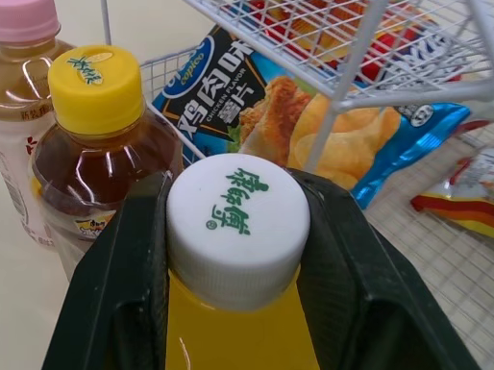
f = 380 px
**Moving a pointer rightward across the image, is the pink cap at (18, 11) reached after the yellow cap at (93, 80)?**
no

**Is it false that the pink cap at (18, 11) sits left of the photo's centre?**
no

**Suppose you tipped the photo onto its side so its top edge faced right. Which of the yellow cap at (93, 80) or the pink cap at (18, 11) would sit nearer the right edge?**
the pink cap

